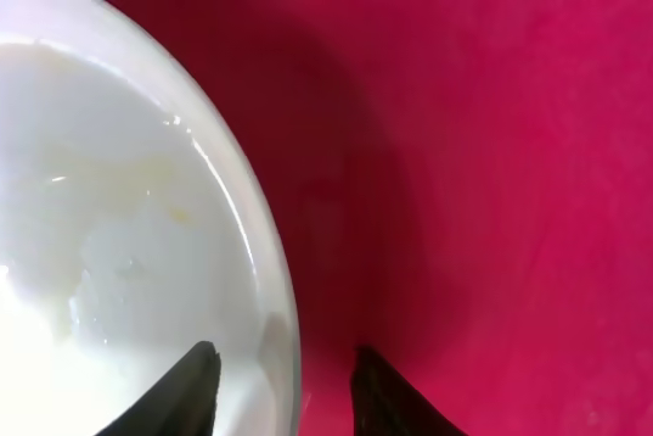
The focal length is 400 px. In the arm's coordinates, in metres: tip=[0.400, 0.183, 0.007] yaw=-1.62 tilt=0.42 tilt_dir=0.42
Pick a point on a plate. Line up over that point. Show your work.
Plate: pixel (56, 219)
Where the gripper would land: (284, 356)
Offset right in the picture ≈ -0.066 m
Offset up in the picture ≈ 0.032 m
Picture right, in the arm's axes = (cos(yaw), sin(yaw)) = (cos(-1.62), sin(-1.62)) = (-0.049, -0.999)
Picture up, in the arm's axes = (-sin(yaw), cos(yaw)) = (0.999, -0.049)
Move = offset right * picture right + offset up * picture up = -0.066 * (-0.049, -0.999) + 0.032 * (0.999, -0.049) = (0.035, 0.064) m
Goal = tip + move = (0.400, 0.183) + (0.035, 0.064) = (0.435, 0.247) m
Length of the move = sqrt(0.035^2 + 0.064^2) = 0.073 m
Lined up before the move (within 0.02 m)? 0.073 >= 0.02, so no
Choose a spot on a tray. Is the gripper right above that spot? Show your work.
Tray: pixel (505, 183)
Where the gripper would land: (284, 356)
Offset right in the picture ≈ 0.052 m
Offset up in the picture ≈ 0.044 m
Picture right, in the arm's axes = (cos(yaw), sin(yaw)) = (cos(-1.62), sin(-1.62)) = (-0.049, -0.999)
Picture up, in the arm's axes = (-sin(yaw), cos(yaw)) = (0.999, -0.049)
Move = offset right * picture right + offset up * picture up = 0.052 * (-0.049, -0.999) + 0.044 * (0.999, -0.049) = (0.041, -0.054) m
Goal = tip + move = (0.400, 0.183) + (0.041, -0.054) = (0.441, 0.129) m
Length of the move = sqrt(0.041^2 + (-0.054)^2) = 0.068 m
Lined up (within 0.02 m)? 0.068 >= 0.02, so no
